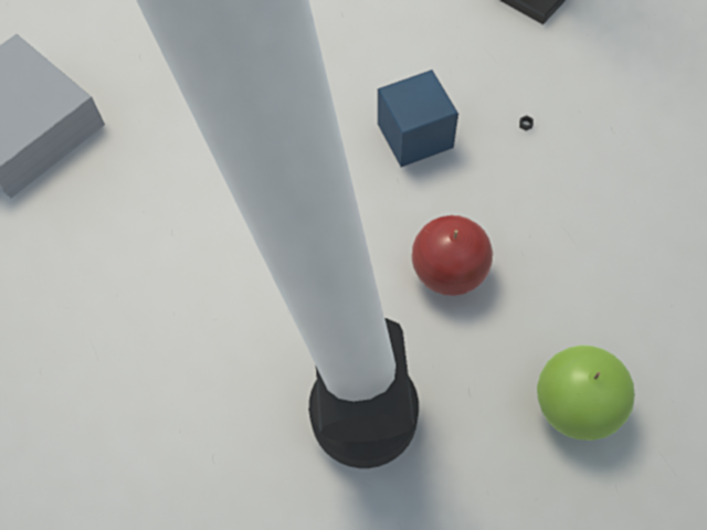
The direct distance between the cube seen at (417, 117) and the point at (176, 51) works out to 0.520 m.
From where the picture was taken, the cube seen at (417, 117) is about 0.760 m away.
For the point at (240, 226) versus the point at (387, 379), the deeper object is the point at (240, 226).
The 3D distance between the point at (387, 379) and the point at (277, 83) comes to 0.327 m.
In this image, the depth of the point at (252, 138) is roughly 0.293 m.
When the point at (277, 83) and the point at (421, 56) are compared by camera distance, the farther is the point at (421, 56).
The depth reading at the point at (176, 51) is 0.257 m.
